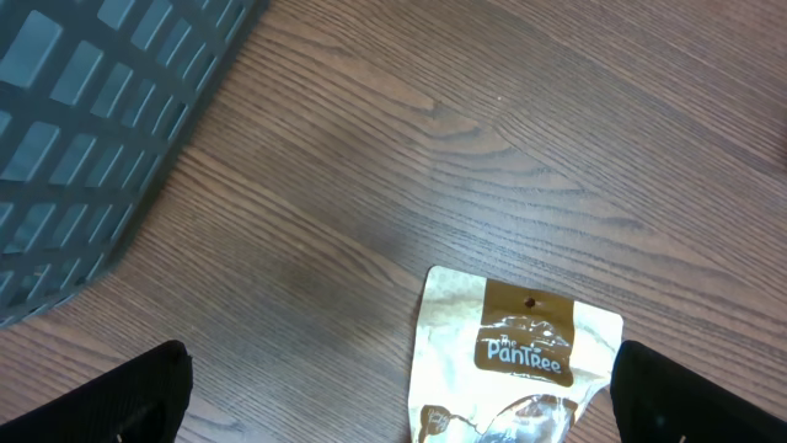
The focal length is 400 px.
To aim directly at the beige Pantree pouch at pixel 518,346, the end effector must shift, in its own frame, down.
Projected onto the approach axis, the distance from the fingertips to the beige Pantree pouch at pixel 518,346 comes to 14 cm.
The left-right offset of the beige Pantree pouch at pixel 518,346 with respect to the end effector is 9 cm to the right.
